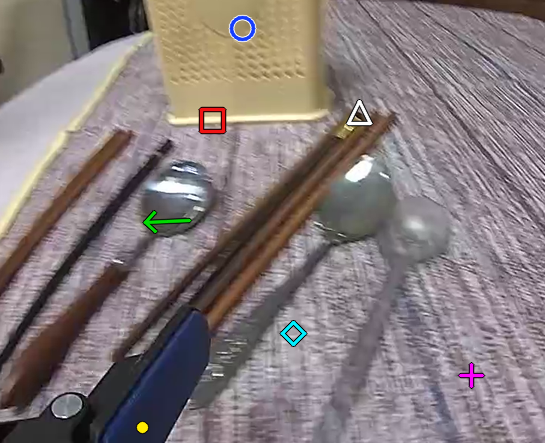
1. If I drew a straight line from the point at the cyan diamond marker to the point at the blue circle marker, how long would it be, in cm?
22.0 cm
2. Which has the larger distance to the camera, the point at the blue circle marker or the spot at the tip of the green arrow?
The point at the blue circle marker
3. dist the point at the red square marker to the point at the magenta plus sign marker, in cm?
27.5 cm
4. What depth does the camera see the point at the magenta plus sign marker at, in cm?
15.3 cm
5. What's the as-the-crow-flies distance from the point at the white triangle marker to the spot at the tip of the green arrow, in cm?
18.6 cm
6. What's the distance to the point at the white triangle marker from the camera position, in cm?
34.6 cm
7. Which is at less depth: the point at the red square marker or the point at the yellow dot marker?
The point at the yellow dot marker
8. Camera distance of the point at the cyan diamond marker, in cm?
18.6 cm
